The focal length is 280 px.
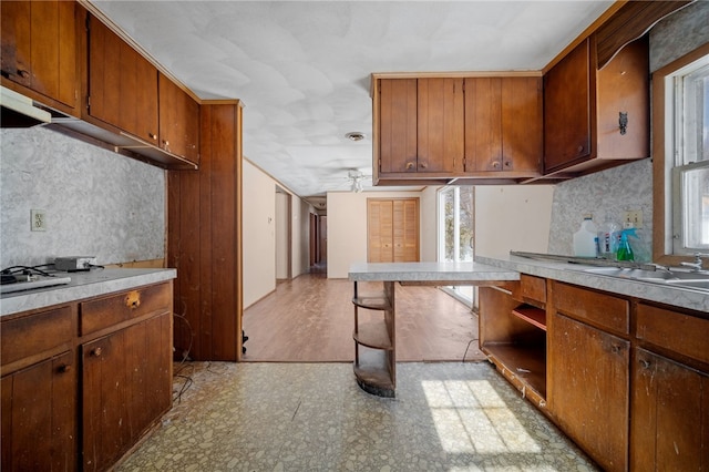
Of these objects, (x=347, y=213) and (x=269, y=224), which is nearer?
(x=269, y=224)

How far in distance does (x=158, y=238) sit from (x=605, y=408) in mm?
3169

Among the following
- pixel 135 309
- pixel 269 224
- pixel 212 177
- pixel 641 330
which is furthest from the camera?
pixel 269 224

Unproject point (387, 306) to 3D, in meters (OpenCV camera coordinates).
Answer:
(0.24, 0.51, 2.03)

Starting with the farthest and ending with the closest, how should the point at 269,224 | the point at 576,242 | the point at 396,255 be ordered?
1. the point at 396,255
2. the point at 269,224
3. the point at 576,242

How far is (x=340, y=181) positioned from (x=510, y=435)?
17.1 ft

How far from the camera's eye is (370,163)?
467 centimetres

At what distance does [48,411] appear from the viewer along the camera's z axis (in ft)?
3.46

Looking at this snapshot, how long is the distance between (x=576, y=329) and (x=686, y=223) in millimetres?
797

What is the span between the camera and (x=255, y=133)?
10.8 ft

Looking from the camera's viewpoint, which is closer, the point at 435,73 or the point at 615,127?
the point at 615,127

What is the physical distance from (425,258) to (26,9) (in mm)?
6499

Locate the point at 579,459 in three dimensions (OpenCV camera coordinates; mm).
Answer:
(1131, 1120, 1413)

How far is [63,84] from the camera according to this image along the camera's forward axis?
1362 millimetres

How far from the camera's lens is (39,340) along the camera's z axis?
1034mm

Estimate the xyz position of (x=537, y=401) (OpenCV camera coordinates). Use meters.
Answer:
(1.14, 1.03, 1.75)

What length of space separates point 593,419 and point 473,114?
2.01 m

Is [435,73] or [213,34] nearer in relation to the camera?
[213,34]

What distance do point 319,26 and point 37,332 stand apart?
1.95 m

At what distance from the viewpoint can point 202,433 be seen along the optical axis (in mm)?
1624

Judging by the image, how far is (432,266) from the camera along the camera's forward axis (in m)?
2.20

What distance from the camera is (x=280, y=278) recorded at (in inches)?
280

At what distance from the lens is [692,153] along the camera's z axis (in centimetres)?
145
